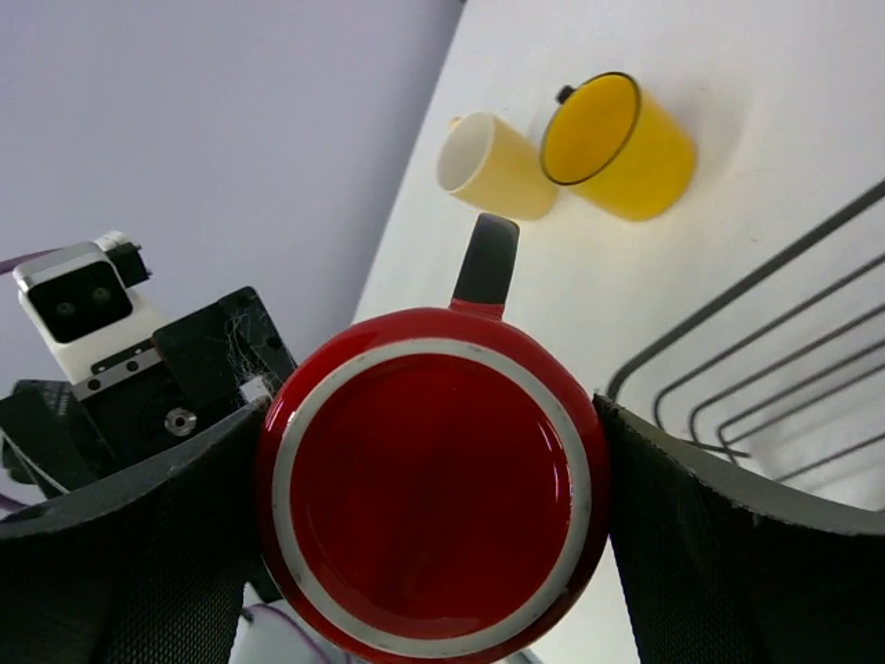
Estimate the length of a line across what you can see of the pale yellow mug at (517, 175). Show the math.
Real size ≈ 11.8 cm
Edge pixels: (446, 142), (556, 194)
Apparent size = √((556 - 446)² + (194 - 142)²) = 122 px
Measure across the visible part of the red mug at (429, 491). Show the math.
Real size ≈ 7.8 cm
Edge pixels: (293, 606), (570, 375)
Apparent size = √((570 - 293)² + (606 - 375)²) = 361 px
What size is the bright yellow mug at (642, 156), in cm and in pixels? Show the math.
Real size ≈ 11.5 cm
Edge pixels: (558, 111), (689, 182)
Apparent size = √((689 - 558)² + (182 - 111)²) = 149 px
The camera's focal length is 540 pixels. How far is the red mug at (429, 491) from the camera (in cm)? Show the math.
Distance = focal length · real size / apparent size = 540 · 7.8 / 361 = 11.7 cm
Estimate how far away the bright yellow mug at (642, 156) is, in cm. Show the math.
Distance = focal length · real size / apparent size = 540 · 11.5 / 149 = 41.7 cm
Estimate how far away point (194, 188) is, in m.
0.71
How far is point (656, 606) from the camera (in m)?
0.10
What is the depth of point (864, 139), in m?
0.32
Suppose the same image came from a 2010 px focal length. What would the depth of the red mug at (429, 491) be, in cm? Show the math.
Distance = focal length · real size / apparent size = 2010 · 7.8 / 361 = 43.4 cm
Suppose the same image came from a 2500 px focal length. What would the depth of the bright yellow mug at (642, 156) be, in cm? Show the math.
Distance = focal length · real size / apparent size = 2500 · 11.5 / 149 = 193.0 cm
